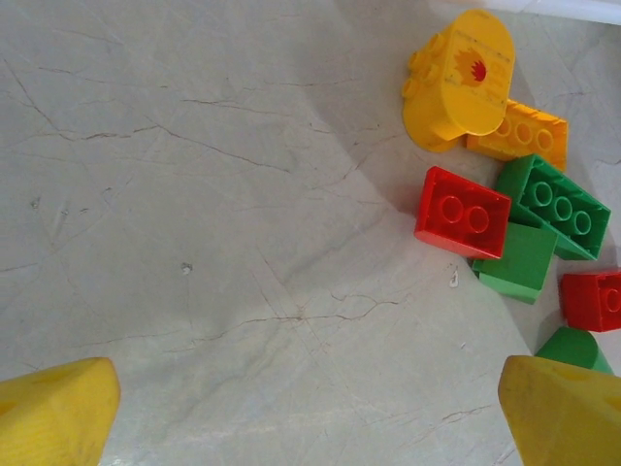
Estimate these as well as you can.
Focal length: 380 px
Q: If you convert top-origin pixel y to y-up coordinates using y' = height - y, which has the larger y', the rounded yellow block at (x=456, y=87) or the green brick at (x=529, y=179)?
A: the rounded yellow block
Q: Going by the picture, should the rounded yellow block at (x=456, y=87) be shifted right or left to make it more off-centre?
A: right
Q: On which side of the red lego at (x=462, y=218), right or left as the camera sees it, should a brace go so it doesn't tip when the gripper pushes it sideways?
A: right
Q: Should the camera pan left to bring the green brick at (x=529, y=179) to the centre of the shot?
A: no
